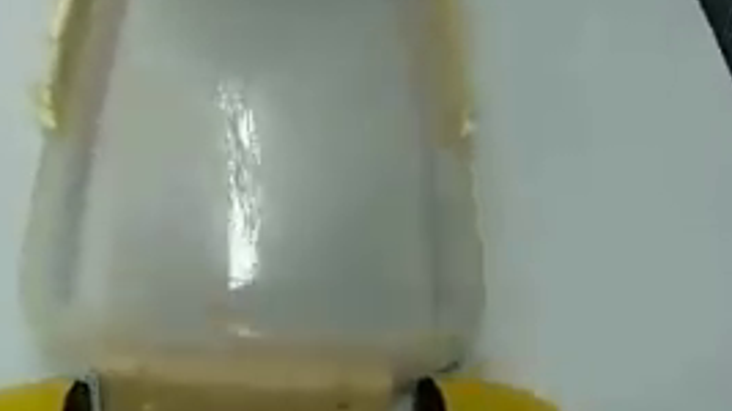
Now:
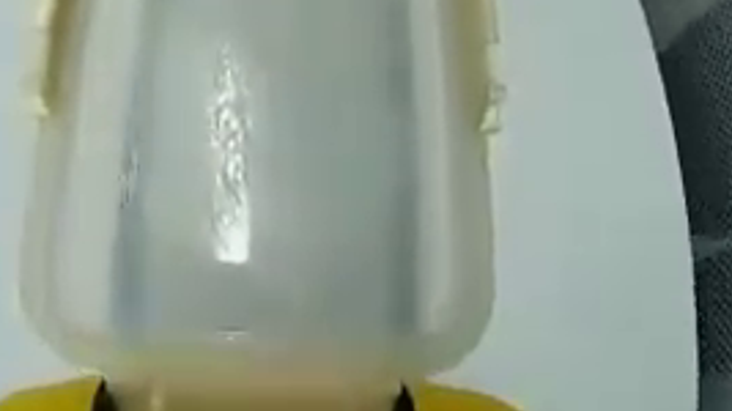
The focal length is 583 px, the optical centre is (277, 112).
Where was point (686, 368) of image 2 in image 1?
out of view
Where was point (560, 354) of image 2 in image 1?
[590, 108]
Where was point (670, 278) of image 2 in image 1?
[699, 52]
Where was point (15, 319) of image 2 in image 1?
out of view
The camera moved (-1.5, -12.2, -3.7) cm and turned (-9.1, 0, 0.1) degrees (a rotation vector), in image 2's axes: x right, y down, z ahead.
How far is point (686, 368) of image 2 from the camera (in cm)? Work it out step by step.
Match in image 1: out of view, so can't triangulate
Depth ≈ 18.9 cm
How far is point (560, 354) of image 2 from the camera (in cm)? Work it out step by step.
Match in image 1: (590, 108)
Lens distortion: too large to triangulate
Depth ≈ 19.4 cm
